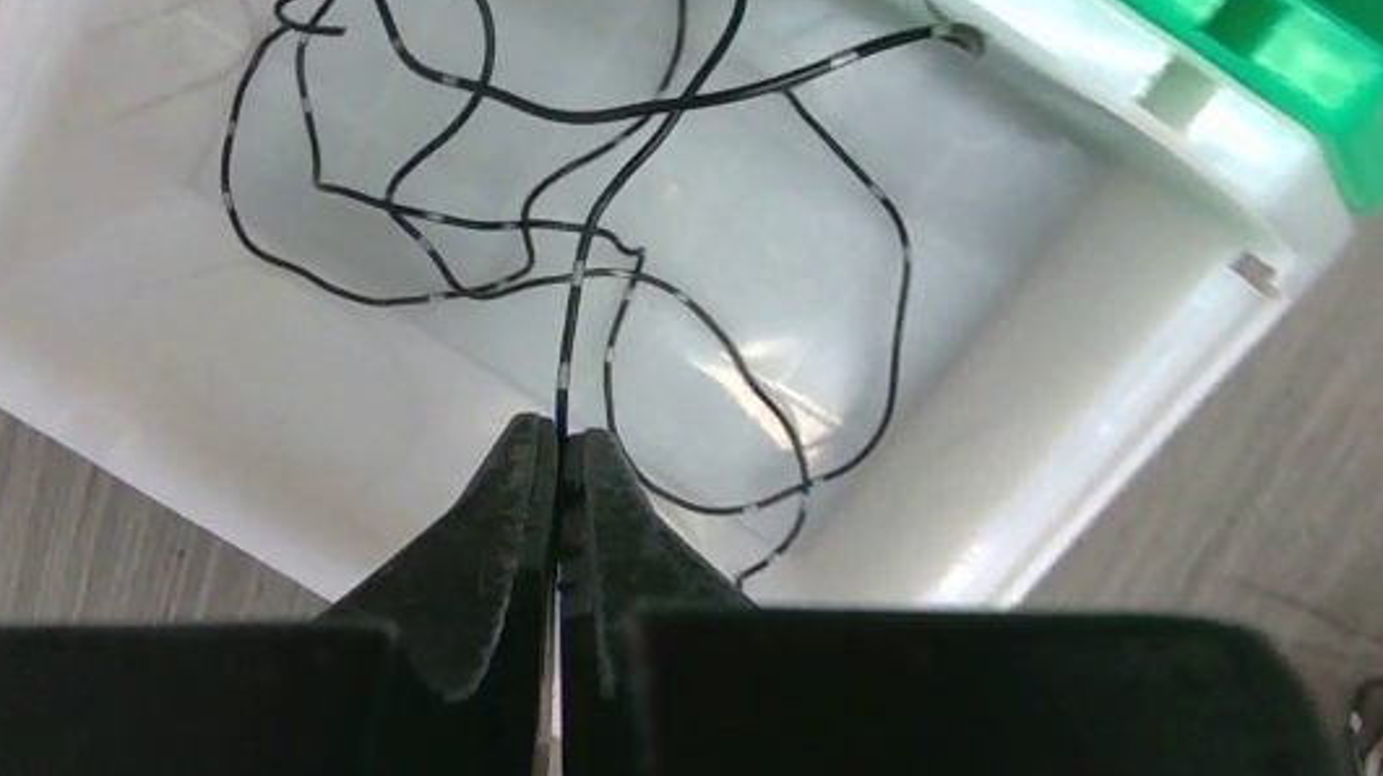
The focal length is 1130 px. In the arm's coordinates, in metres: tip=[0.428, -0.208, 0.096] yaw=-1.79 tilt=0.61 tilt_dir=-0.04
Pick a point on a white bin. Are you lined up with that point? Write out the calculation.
White bin: at (1113, 194)
Spot straight below the gripper: (606, 298)
Offset right in the image ≈ 0.089 m
Offset up in the image ≈ 0.024 m
Image right, in the arm's axes = (cos(yaw), sin(yaw)) = (cos(-1.79), sin(-1.79)) = (-0.217, -0.976)
Image up, in the arm's axes = (-sin(yaw), cos(yaw)) = (0.976, -0.217)
Move = offset right × image right + offset up × image up = 0.089 × (-0.217, -0.976) + 0.024 × (0.976, -0.217) = (0.004, -0.092) m
New position = tip + move = (0.428, -0.208) + (0.004, -0.092) = (0.432, -0.300) m
Distance to move = √(0.004² + (-0.092)²) = 0.092 m
Lined up (within 0.02 m)? 0.092 ≥ 0.02, so no
